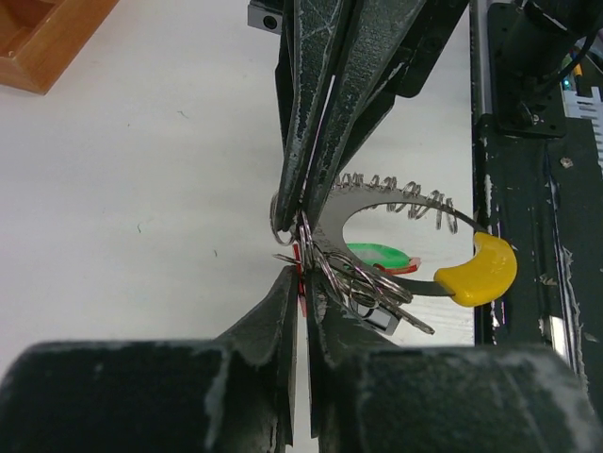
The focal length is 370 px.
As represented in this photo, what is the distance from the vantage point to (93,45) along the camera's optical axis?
0.437 metres

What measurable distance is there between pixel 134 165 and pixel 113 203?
4.4 centimetres

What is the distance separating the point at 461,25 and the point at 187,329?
18.44 inches

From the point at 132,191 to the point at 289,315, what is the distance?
31.2 cm

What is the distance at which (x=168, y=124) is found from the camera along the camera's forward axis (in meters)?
0.388

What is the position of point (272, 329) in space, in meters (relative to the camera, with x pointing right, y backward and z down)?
(-0.008, -0.084, 0.024)

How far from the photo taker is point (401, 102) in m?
0.400

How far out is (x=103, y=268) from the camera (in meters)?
0.323

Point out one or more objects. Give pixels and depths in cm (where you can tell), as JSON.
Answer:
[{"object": "green tag", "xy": [377, 255]}, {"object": "long yellow tag", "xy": [479, 270], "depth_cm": 13.3}]

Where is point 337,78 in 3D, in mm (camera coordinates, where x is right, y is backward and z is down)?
(8, -101, -40)

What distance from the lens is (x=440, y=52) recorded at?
0.448 feet

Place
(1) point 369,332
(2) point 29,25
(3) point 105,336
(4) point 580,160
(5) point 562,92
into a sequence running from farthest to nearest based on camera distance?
(2) point 29,25 → (5) point 562,92 → (4) point 580,160 → (3) point 105,336 → (1) point 369,332

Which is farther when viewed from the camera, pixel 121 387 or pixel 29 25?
pixel 29 25

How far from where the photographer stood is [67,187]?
357mm

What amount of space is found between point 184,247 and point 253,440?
1.003 feet

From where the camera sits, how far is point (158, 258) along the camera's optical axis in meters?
0.327

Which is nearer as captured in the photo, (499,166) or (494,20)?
(499,166)

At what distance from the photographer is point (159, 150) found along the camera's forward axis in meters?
0.375
